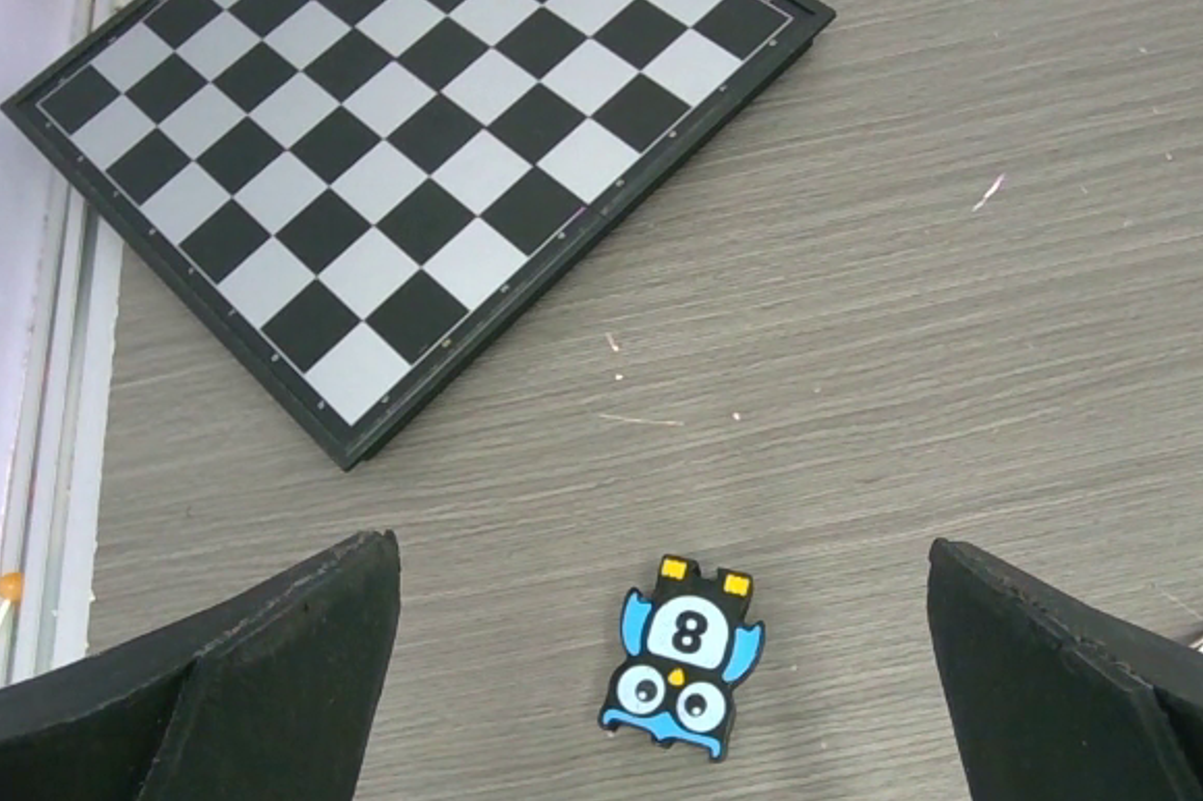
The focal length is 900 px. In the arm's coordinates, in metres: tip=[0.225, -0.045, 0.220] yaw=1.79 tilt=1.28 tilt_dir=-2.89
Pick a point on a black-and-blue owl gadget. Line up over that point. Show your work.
Black-and-blue owl gadget: pixel (685, 658)
Going straight down, the gripper lands at: (724, 700)
Error right in the image ≈ -0.014 m
Error up in the image ≈ 0.015 m
Image right, in the arm's axes = (cos(yaw), sin(yaw)) = (cos(1.79), sin(1.79)) = (-0.217, 0.976)
Image up, in the arm's axes = (-sin(yaw), cos(yaw)) = (-0.976, -0.217)
Move = error right · image right + error up · image up = -0.014 · (-0.217, 0.976) + 0.015 · (-0.976, -0.217) = (-0.012, -0.017) m
Target = tip + move = (0.225, -0.045) + (-0.012, -0.017) = (0.213, -0.062) m
Distance to move = √((-0.012)² + (-0.017)²) = 0.021 m
Lined up before the move (within 0.02 m)? 0.021 ≥ 0.02, so no
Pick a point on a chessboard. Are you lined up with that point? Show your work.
Chessboard: pixel (420, 150)
Going straight down, the gripper lands at: (724, 700)
Error right in the image ≈ -0.138 m
Error up in the image ≈ 0.256 m
Image right, in the arm's axes = (cos(yaw), sin(yaw)) = (cos(1.79), sin(1.79)) = (-0.217, 0.976)
Image up, in the arm's axes = (-sin(yaw), cos(yaw)) = (-0.976, -0.217)
Move = error right · image right + error up · image up = -0.138 · (-0.217, 0.976) + 0.256 · (-0.976, -0.217) = (-0.220, -0.190) m
Target = tip + move = (0.225, -0.045) + (-0.220, -0.190) = (0.005, -0.235) m
Distance to move = √((-0.220)² + (-0.190)²) = 0.291 m
Lined up (within 0.02 m)? 0.291 ≥ 0.02, so no
